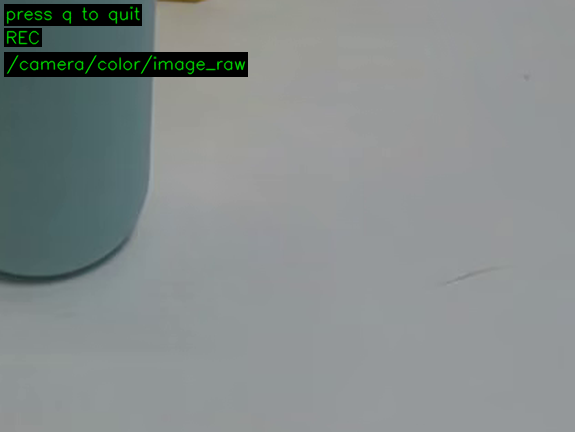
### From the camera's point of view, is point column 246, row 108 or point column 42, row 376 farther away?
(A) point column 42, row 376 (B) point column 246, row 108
B

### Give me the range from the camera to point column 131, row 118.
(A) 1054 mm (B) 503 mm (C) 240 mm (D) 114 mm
C

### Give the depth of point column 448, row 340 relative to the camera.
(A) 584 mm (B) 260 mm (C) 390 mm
B

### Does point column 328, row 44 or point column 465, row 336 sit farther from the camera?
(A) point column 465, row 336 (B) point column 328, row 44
B

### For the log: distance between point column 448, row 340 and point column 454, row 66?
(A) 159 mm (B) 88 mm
A

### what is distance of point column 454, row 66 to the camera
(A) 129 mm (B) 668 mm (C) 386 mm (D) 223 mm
C

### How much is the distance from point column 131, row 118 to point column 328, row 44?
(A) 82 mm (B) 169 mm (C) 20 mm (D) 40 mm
B

